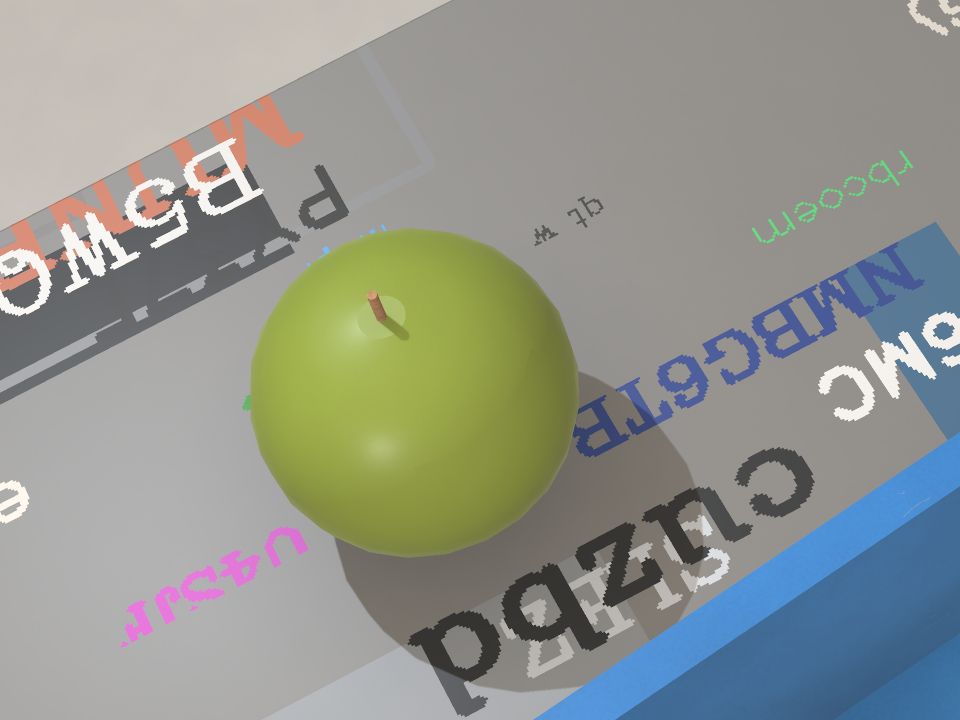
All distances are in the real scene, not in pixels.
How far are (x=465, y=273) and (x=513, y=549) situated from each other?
78 millimetres

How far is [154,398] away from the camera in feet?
2.485

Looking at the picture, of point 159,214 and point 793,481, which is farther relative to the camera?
point 159,214

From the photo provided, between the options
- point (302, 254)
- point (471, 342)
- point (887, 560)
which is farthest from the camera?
point (302, 254)

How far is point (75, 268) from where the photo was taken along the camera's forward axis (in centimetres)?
78.2

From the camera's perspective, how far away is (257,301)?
2.513 feet

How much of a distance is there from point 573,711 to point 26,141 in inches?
47.63

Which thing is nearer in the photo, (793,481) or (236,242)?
(793,481)

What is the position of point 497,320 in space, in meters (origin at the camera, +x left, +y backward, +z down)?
(-0.004, -0.671, -0.009)

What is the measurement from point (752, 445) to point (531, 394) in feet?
0.239

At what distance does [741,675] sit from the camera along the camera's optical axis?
2.058ft

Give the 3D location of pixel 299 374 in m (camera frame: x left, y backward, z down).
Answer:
(0.042, -0.672, 0.003)

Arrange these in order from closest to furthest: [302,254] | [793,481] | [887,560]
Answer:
[887,560]
[793,481]
[302,254]

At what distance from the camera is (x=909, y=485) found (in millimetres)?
621

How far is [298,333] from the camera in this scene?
677 millimetres

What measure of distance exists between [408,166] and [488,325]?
11.9 cm

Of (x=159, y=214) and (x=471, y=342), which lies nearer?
(x=471, y=342)

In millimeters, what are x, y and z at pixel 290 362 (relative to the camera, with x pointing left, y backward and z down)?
(44, -675, 1)

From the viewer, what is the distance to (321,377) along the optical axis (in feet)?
2.193

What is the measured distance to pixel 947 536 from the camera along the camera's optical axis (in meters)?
0.635

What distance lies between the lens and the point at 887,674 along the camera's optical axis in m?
0.673

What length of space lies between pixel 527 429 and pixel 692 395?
0.070 meters
